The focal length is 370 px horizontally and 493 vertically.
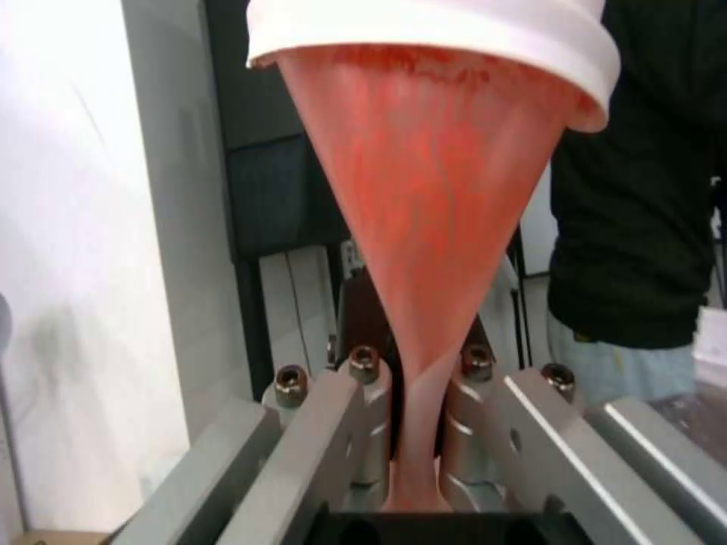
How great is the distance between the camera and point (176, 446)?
740 mm

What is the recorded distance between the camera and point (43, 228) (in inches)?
31.45

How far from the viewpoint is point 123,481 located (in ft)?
2.589

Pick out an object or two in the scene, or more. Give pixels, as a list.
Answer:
- red cup [431, 228]

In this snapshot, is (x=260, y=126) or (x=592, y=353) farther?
(x=592, y=353)

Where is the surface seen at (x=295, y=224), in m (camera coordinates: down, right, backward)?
(-0.075, -0.140, -0.749)

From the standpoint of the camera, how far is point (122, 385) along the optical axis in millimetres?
771

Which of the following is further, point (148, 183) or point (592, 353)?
point (592, 353)

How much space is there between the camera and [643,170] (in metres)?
0.730

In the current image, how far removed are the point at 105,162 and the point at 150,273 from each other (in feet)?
0.613

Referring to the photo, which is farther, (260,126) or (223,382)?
(223,382)

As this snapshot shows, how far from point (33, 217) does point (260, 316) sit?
0.527m

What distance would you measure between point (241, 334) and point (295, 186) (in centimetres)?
31.8

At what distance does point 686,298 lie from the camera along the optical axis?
2.480 feet

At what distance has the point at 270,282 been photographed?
0.942 meters

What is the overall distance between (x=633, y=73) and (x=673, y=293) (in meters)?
0.351

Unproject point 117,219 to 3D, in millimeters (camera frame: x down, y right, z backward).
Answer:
(-81, -491, -728)

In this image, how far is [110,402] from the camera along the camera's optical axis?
2.576ft
